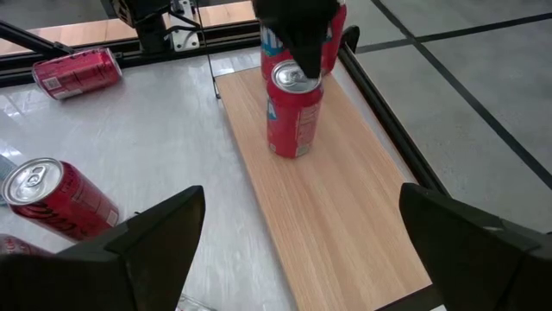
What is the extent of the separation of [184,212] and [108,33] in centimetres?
69.7

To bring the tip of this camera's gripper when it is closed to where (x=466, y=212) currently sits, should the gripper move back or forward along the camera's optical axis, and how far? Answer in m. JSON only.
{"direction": "back", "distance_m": 0.026}

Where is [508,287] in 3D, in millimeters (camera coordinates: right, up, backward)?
(55, -31, -65)

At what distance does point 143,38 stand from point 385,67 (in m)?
1.661

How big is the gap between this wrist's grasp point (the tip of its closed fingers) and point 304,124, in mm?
232

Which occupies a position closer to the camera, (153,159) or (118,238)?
(118,238)

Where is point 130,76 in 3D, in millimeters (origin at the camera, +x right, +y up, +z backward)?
(-285, 156, -545)

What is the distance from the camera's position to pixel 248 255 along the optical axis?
14.24 inches

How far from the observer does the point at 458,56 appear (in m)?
1.911

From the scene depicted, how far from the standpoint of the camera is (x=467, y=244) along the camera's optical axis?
7.6cm

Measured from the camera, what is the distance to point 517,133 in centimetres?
154.1

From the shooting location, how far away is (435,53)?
1.931 meters

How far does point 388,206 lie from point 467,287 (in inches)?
11.57

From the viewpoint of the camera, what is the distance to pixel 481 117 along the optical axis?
5.253ft

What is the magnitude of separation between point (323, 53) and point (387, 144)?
0.592 ft

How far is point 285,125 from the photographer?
0.334 meters

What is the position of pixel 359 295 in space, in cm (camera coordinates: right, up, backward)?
(8.9, -14.9, -29.7)

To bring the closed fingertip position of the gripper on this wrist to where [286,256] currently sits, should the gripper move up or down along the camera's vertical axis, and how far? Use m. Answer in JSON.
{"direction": "down", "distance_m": 0.096}

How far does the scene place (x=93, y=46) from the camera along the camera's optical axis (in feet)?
1.906

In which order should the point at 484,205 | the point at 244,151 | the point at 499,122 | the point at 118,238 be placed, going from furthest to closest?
the point at 499,122 → the point at 484,205 → the point at 244,151 → the point at 118,238

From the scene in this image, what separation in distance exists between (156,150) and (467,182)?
1465 mm

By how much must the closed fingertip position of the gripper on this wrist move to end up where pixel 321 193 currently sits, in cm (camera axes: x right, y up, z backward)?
(4.9, -3.0, -25.5)

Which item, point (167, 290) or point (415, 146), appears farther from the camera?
point (415, 146)

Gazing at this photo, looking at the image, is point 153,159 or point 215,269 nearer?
point 215,269

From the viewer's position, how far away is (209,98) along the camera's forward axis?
51.5cm

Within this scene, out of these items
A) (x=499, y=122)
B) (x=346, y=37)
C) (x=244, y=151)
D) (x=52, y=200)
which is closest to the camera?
(x=52, y=200)

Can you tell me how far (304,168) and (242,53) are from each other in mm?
325
